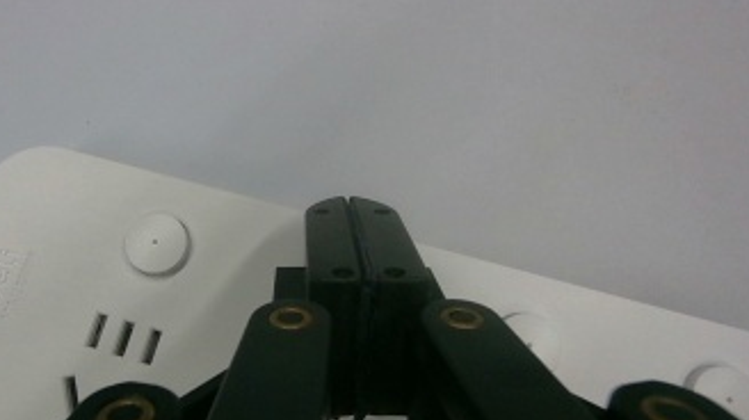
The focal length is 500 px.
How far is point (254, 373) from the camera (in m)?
0.06
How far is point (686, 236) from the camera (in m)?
0.14
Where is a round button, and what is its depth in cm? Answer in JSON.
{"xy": [156, 240], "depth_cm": 11.2}
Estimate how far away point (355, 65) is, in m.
0.16
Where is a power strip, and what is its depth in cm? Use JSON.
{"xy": [42, 322], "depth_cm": 11.0}
